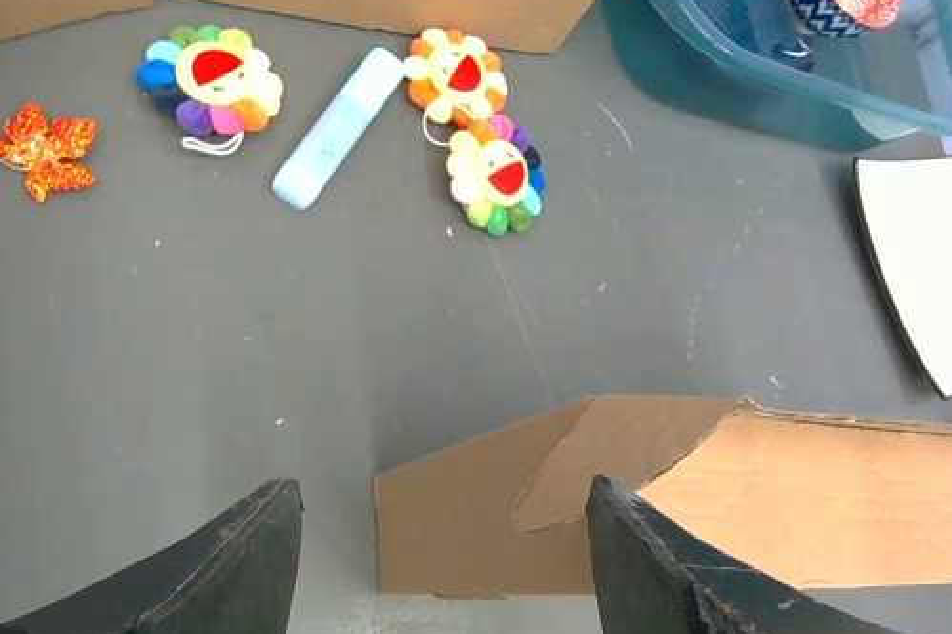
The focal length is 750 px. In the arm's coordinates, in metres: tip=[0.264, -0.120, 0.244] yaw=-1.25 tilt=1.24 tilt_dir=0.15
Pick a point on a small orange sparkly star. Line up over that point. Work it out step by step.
Small orange sparkly star: pixel (39, 147)
Going straight down, the gripper lands at: (225, 586)
Error right in the image ≈ -0.108 m
Error up in the image ≈ 0.194 m
Image right, in the arm's axes = (cos(yaw), sin(yaw)) = (cos(-1.25), sin(-1.25)) = (0.315, -0.949)
Image up, in the arm's axes = (-sin(yaw), cos(yaw)) = (0.949, 0.315)
Move = error right × image right + error up × image up = -0.108 × (0.315, -0.949) + 0.194 × (0.949, 0.315) = (0.150, 0.164) m
Goal = tip + move = (0.264, -0.120) + (0.150, 0.164) = (0.414, 0.044) m
Length of the move = √(0.150² + 0.164²) = 0.222 m
Lined up already (within 0.02 m)? 0.222 ≥ 0.02, so no
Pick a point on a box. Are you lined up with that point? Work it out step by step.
Box: pixel (823, 501)
Going straight down, the gripper lands at: (225, 586)
Error right in the image ≈ 0.175 m
Error up in the image ≈ 0.023 m
Image right, in the arm's axes = (cos(yaw), sin(yaw)) = (cos(-1.25), sin(-1.25)) = (0.315, -0.949)
Image up, in the arm's axes = (-sin(yaw), cos(yaw)) = (0.949, 0.315)
Move = error right × image right + error up × image up = 0.175 × (0.315, -0.949) + 0.023 × (0.949, 0.315) = (0.077, -0.159) m
Goal = tip + move = (0.264, -0.120) + (0.077, -0.159) = (0.341, -0.279) m
Length of the move = √(0.077² + (-0.159)²) = 0.177 m
Lined up (within 0.02 m)? 0.177 ≥ 0.02, so no
